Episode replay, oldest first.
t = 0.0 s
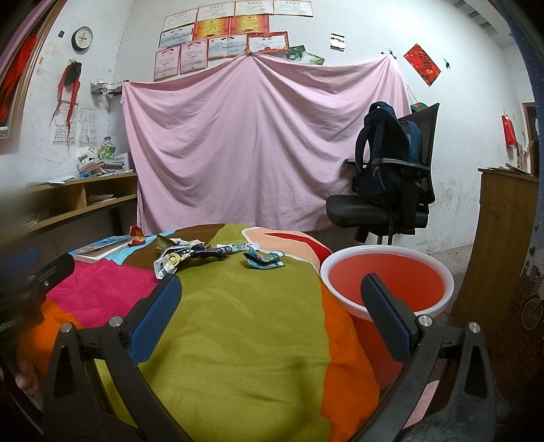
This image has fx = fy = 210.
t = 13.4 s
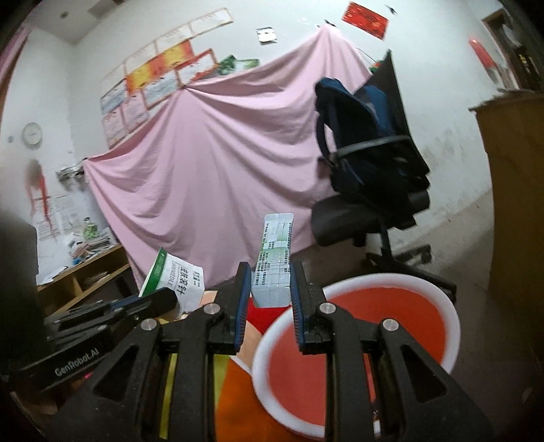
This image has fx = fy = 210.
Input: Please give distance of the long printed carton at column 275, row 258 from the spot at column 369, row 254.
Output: 1.145m.
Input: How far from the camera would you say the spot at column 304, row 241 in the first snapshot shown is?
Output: 0.418m.
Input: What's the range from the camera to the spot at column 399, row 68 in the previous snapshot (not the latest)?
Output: 1.002m.
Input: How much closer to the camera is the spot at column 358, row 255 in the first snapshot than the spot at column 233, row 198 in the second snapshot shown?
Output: 0.655m.
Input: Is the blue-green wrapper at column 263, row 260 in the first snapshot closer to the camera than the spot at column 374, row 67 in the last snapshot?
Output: Yes.
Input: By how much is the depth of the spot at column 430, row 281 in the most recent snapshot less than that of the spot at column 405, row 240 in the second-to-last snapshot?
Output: 0.679m.
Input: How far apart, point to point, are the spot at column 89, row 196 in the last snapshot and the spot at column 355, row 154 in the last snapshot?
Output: 1.737m.
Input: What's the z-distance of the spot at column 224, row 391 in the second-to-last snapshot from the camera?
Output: 0.108m.
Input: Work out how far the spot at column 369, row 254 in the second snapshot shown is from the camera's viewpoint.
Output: 1.099m.
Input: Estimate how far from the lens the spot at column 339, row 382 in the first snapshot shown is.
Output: 0.136m.
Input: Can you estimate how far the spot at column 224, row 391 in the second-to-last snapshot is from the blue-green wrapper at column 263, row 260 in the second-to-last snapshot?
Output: 0.204m.
